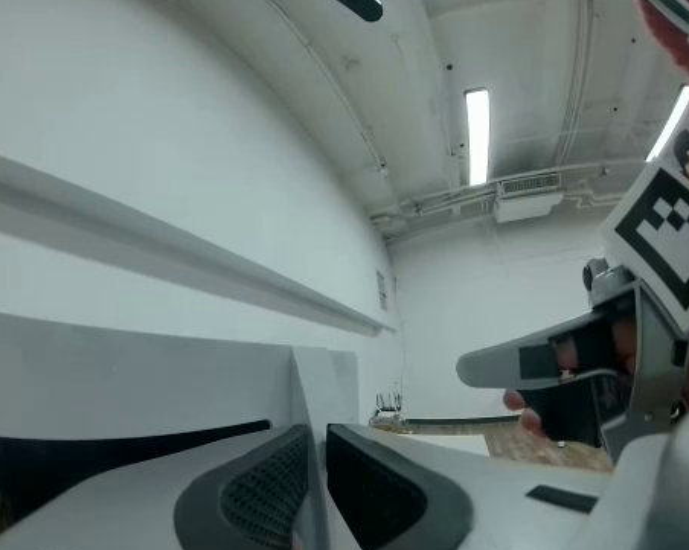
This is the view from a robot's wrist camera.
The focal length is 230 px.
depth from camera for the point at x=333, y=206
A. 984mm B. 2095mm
B
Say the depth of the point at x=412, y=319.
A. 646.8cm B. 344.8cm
B
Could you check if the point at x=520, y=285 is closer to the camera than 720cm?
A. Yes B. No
A
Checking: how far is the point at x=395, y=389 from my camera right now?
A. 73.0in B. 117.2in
B
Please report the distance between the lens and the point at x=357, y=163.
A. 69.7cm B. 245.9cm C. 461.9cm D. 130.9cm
B
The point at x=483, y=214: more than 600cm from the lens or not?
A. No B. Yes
A
